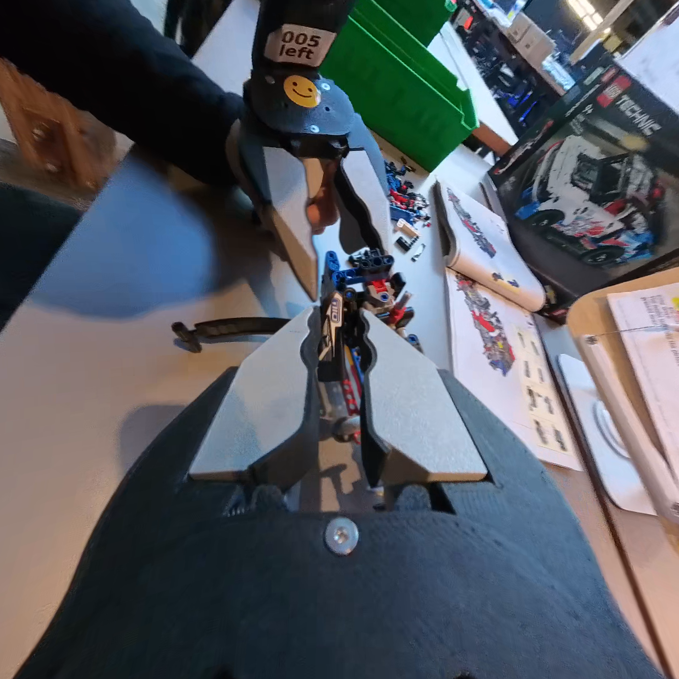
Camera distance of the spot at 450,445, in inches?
2.8 in
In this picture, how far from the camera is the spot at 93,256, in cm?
20.7 cm
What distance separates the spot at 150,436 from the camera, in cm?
17.7 cm
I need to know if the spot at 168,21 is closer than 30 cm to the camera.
No
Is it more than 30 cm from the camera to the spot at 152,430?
No
